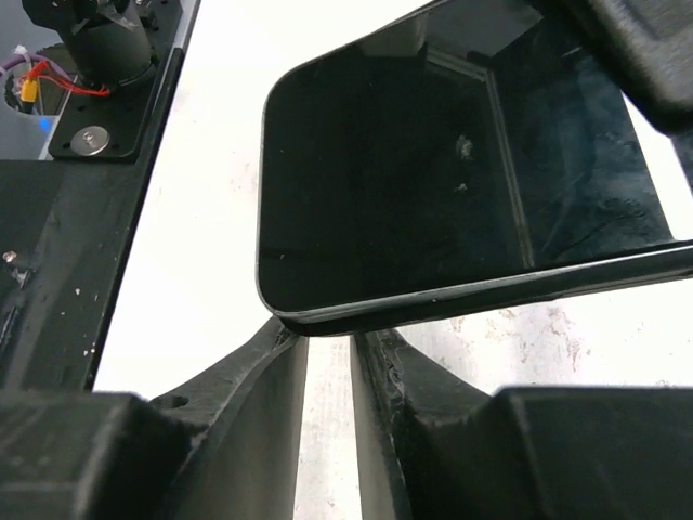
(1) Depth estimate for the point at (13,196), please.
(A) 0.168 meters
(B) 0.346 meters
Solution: B
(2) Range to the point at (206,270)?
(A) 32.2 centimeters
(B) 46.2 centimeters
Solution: A
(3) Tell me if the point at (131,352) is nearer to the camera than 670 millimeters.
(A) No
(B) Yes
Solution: B
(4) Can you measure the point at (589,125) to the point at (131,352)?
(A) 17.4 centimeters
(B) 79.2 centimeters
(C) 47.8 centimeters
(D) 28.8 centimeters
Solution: D
